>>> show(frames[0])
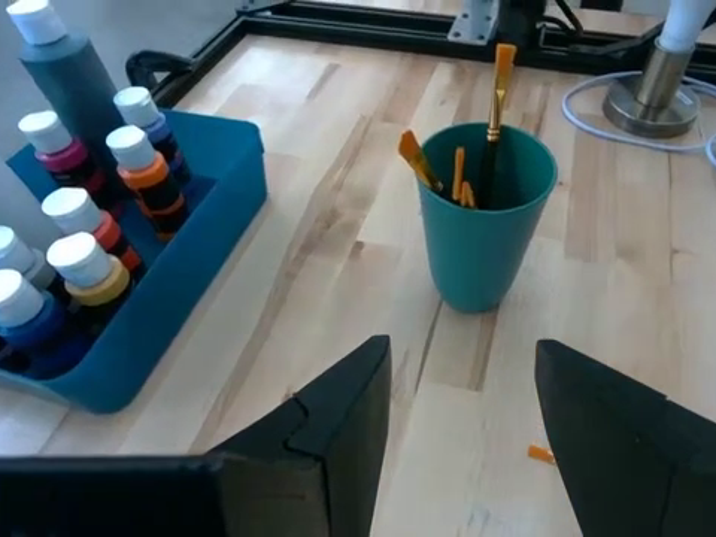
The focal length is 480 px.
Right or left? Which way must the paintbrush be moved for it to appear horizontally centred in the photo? left
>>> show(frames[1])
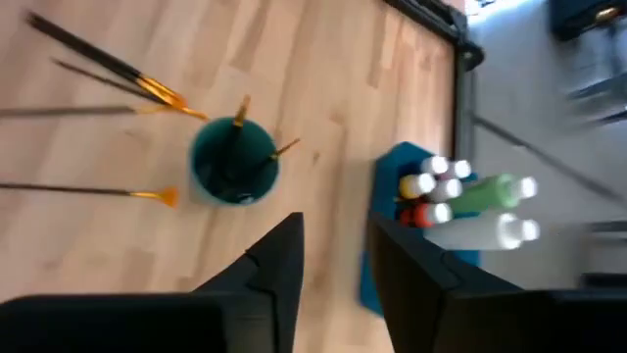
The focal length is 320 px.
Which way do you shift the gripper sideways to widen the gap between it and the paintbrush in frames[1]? right
